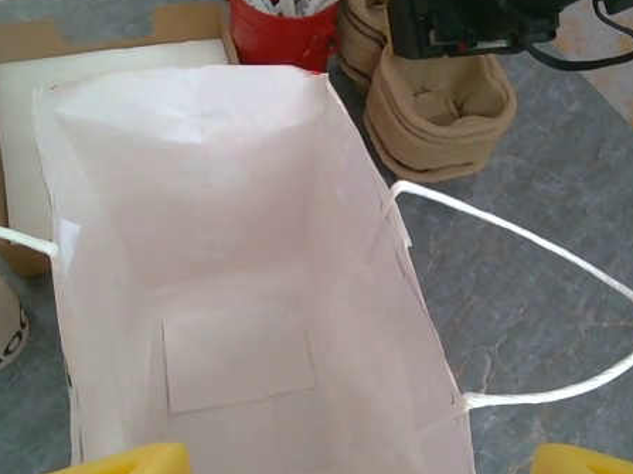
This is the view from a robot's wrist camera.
How far does point (x=418, y=140) lie from the point of view of this shot?

The depth is 0.44 m.

What's the depth to point (x=10, y=272)?

Approximately 0.45 m.

Between point (x=10, y=272) and point (x=582, y=278), how far is it?

Roughly 0.49 m in a straight line.

distance from camera to point (x=414, y=149)?

That's 0.44 m.

What's the depth of point (x=265, y=244) in this frame?

0.36 m, roughly.

